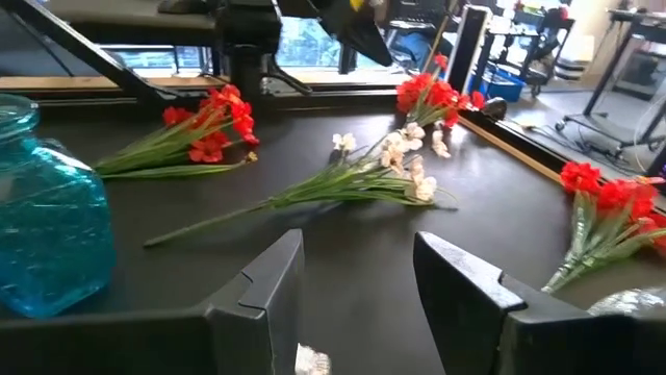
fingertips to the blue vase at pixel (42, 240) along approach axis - 6 centimetres
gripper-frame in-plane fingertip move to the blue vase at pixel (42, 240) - 17 centimetres to the left, 3 centimetres down
